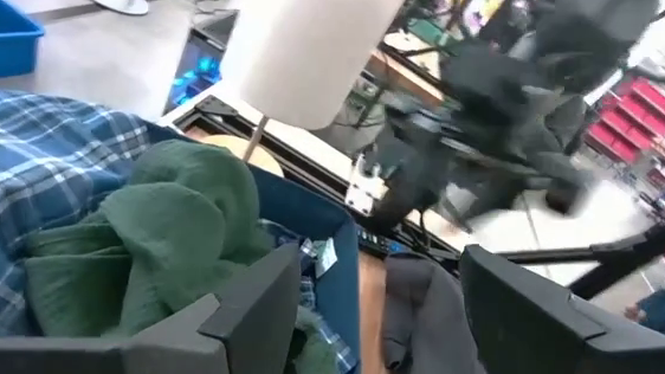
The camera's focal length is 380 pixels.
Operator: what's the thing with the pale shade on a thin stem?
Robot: It looks like a table lamp.
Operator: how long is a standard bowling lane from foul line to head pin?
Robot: It's 60 feet, or about 18.3 meters.
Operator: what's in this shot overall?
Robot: A gripper's view of a cluttered workspace with clothes in a blue bin, a lamp with a pale shade, and a blurry black robot arm in the background.
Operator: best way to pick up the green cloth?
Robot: Pinch a raised fold and lift slowly.
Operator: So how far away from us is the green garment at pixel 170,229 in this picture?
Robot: Close to 270 mm.
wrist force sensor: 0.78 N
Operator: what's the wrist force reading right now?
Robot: 0.78 N
